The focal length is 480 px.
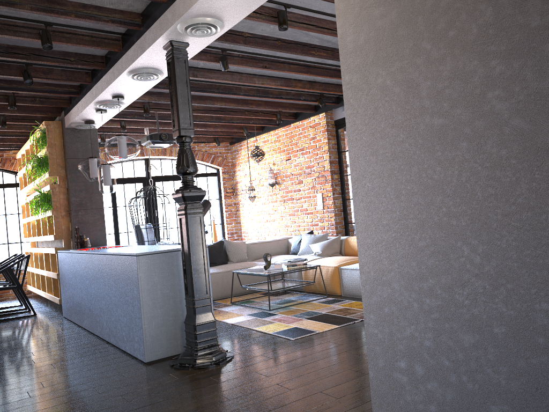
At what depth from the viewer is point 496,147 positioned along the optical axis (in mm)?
1471

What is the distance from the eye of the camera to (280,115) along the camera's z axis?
7748 mm

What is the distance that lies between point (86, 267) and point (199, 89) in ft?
8.06

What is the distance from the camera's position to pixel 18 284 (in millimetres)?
6190

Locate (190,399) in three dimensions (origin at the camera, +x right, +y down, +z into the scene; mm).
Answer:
(-496, 1117, 2791)

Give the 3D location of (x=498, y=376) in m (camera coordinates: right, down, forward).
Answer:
(0.71, 0.53, 1.51)

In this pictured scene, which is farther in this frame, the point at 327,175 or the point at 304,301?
the point at 327,175

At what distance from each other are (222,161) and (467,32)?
8379mm

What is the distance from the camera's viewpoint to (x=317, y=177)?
7.67m

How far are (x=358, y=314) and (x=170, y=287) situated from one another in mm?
1884

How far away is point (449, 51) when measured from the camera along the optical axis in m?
1.58

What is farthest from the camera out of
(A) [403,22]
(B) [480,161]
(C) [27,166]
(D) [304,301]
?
(C) [27,166]

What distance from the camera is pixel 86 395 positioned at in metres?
3.03

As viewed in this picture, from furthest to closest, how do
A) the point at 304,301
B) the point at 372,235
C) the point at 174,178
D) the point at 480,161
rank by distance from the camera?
the point at 174,178 > the point at 304,301 > the point at 372,235 > the point at 480,161

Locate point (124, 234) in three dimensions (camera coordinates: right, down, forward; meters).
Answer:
(-14.31, 2.38, 45.23)

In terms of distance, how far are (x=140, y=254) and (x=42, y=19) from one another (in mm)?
2004

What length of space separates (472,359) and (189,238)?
232 cm

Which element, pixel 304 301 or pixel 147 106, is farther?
pixel 147 106

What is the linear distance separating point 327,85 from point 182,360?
4.17 m

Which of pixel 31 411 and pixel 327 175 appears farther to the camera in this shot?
pixel 327 175

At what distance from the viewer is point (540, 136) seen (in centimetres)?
136

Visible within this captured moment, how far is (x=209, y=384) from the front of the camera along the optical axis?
302 cm

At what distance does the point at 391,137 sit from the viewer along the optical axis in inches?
71.0
